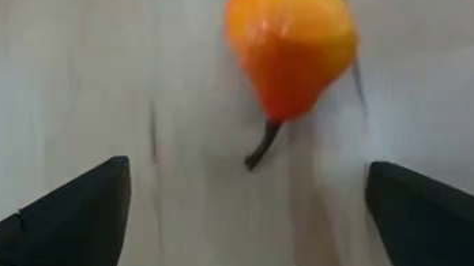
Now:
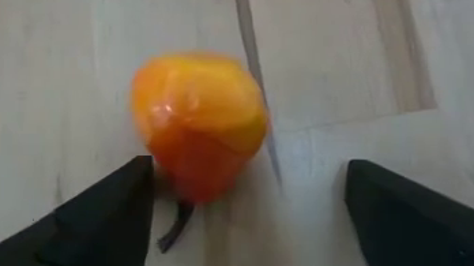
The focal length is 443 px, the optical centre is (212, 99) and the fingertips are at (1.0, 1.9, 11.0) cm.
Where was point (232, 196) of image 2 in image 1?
[315, 121]
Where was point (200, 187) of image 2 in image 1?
[290, 105]
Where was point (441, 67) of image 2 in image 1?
out of view
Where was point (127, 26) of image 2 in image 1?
out of view
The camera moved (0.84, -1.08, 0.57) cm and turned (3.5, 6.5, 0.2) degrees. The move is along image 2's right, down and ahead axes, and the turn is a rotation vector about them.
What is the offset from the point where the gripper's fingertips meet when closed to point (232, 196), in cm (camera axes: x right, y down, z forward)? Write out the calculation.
Match in image 1: (315, 121)
Lens distortion: small
Without the rotation = (315, 121) rotated by (-3.5, -6.5, -0.2) degrees = (264, 147)
Shift in y = 147 - 196 = -49 px
Pixels from centre = 147 - 99 = 48 px
Depth = (focal length * move down - pixels from centre * move ahead) / shift = (443 * (-1.08) - 48 * 0.57) / (-49) = (-478.44 - 27.36) / (-49) = -505.8 / (-49) = 10.3 cm
Right of the camera = (x - centre x) * depth / focal length = (232 - 212) * 10.3 / 443 = 0.5 cm
Down from the camera = (y - centre y) * depth / focal length = (196 - 99) * 10.3 / 443 = 2.3 cm
From the fingertips = (right, down, depth) - fingertips = (0.5, 2.3, 10.3) - (1.0, 1.9, 11.0) = (-0.5, 0.4, -0.7) cm
Between the fingers? yes
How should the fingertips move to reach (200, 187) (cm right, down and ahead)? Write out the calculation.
Match in image 1: (290, 105)
Lens distortion: small
Without the rotation = (290, 105) rotated by (-3.5, -6.5, -0.2) degrees = (239, 132)
Shift in y = 132 - 187 = -55 px
Pixels from centre = 132 - 99 = 33 px
Depth = (focal length * move down - pixels from centre * move ahead) / shift = (443 * (-1.08) - 33 * 0.57) / (-55) = (-478.44 - 18.81) / (-55) = -497.25 / (-55) = 9.0 cm
Right of the camera = (x - centre x) * depth / focal length = (200 - 212) * 9.0 / 443 = -0.2 cm
Down from the camera = (y - centre y) * depth / focal length = (187 - 99) * 9.0 / 443 = 1.8 cm
From the fingertips = (right, down, depth) - fingertips = (-0.2, 1.8, 9.0) - (1.0, 1.9, 11.0) = (-1.2, -0.1, -2.0) cm
Between the fingers? yes
